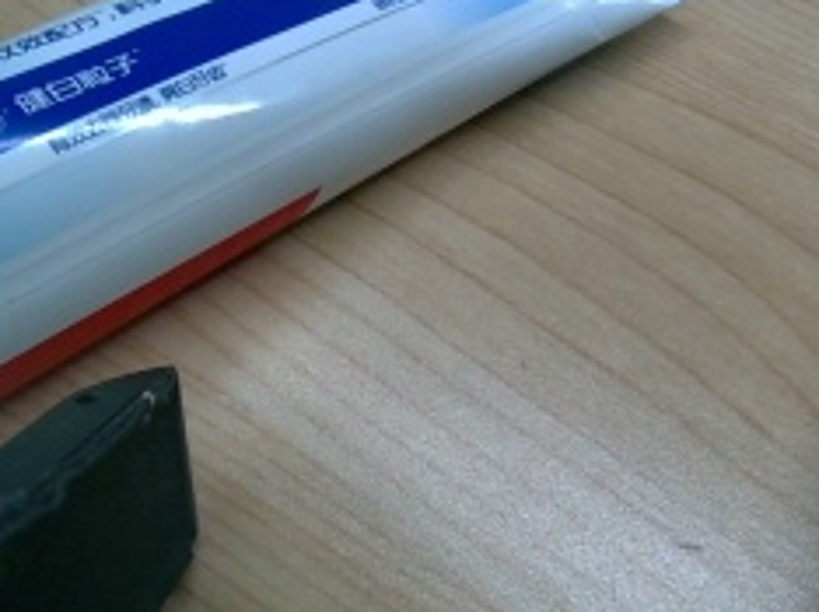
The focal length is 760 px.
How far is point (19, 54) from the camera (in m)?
0.095
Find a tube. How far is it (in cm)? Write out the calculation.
Pixel: (96, 145)
Edges: (69, 16), (218, 269)
Span in pixels = sqrt((218 - 69)^2 + (269 - 16)^2) = 294 px
Physical span ≈ 3.8 cm
Depth = focal length * physical span / span in pixels = 760 * 3.8 / 294 = 9.8 cm
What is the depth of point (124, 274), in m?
0.099
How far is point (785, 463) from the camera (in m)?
0.102
